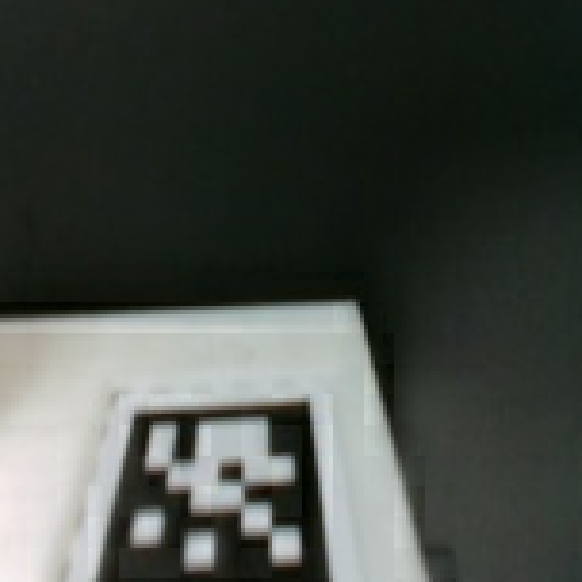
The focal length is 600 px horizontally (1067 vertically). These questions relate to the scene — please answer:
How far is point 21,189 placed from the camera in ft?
0.273

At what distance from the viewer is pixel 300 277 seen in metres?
0.089

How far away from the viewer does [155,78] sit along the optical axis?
0.268 feet

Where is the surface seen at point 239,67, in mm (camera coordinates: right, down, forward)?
(-7, -17, 82)

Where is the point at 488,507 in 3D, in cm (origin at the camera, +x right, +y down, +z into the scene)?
(3.2, 2.0, 10.0)

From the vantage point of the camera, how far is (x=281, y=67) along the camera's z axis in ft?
0.272

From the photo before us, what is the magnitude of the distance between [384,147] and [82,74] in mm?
42

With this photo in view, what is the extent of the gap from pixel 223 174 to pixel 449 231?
34 mm

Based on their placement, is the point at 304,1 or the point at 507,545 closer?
the point at 304,1

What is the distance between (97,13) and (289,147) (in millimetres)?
28

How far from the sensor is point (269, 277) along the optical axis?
8.9cm

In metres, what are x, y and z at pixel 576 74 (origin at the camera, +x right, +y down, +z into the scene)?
(0.040, -0.017, 0.087)

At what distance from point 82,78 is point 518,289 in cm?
6.6

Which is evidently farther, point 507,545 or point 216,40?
point 507,545

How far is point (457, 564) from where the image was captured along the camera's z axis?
10.2cm

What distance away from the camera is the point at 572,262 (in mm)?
92

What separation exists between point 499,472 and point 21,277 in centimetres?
7.5

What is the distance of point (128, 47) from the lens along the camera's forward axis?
0.264ft

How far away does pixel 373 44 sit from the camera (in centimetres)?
8.3

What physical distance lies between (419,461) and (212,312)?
3.6 centimetres
